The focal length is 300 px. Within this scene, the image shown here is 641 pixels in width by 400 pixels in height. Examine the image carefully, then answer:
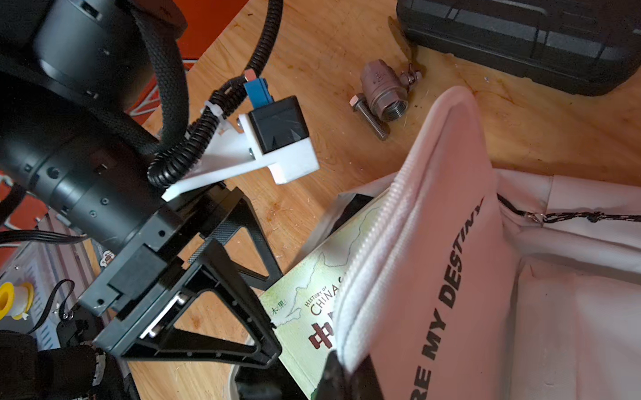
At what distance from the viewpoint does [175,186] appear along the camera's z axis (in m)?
0.180

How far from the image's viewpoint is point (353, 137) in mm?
384

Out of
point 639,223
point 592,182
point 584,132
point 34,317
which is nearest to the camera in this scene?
point 639,223

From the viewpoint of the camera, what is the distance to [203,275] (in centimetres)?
15.7

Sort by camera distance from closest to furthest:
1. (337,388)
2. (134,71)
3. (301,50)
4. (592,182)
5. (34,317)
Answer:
1. (337,388)
2. (134,71)
3. (592,182)
4. (301,50)
5. (34,317)

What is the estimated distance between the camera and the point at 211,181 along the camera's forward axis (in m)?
0.183

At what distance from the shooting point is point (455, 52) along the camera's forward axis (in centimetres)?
33.6

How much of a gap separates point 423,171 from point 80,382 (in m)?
0.522

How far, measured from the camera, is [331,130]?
15.76 inches

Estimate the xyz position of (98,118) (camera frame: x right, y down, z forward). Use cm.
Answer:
(-12.5, -4.3, 18.1)

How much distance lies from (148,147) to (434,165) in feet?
0.539

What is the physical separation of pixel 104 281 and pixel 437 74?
1.213 ft

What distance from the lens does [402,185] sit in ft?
0.316

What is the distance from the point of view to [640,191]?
224 millimetres

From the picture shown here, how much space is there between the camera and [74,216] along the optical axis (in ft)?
0.576

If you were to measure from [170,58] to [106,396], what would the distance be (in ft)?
1.525

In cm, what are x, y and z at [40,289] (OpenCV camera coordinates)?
(-47.4, 14.3, 56.1)

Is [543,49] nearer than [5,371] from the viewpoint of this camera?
Yes

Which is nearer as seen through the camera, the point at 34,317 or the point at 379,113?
the point at 379,113

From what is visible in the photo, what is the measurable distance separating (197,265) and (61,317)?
503 millimetres

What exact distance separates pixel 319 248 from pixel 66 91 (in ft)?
0.603

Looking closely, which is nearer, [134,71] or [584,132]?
[134,71]

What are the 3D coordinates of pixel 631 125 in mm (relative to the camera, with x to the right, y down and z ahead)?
(303, -68, 259)
